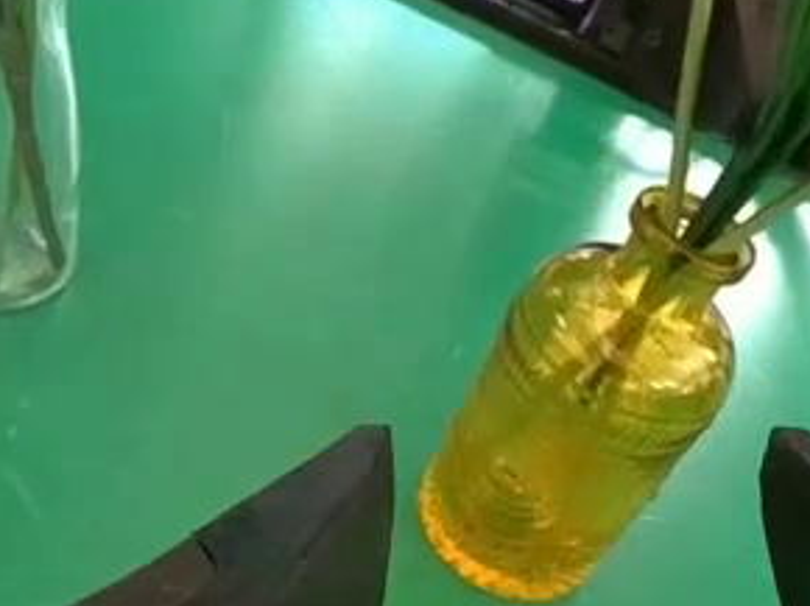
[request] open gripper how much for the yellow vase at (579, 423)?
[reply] ~5.6 cm
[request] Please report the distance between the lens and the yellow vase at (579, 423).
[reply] ~22.4 cm
